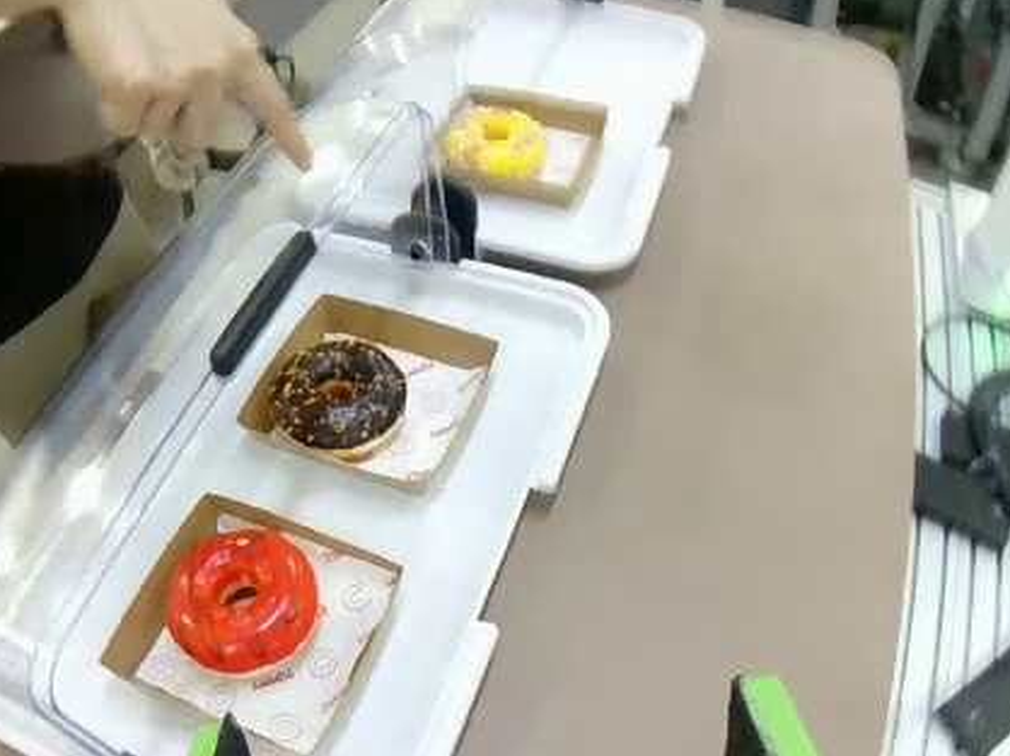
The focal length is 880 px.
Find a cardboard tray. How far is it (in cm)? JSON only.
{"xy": [332, 315], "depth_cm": 63.7}
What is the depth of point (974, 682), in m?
0.59
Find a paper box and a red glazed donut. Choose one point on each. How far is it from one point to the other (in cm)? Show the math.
Paper box: pixel (445, 363), depth ≈ 62.2 cm
Red glazed donut: pixel (242, 605), depth ≈ 52.4 cm
Difference in the image plane ≈ 20.3 cm
Depth difference = 62.2 - 52.4 = 9.8 cm
Total distance = sqrt(difference in the image plane^2 + depth difference^2) = sqrt(20.3^2 + 9.8^2) = 22.5 cm
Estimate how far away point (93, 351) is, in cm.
42.6
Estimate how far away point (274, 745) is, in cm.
47.8
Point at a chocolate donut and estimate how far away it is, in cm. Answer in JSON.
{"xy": [339, 399], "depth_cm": 58.7}
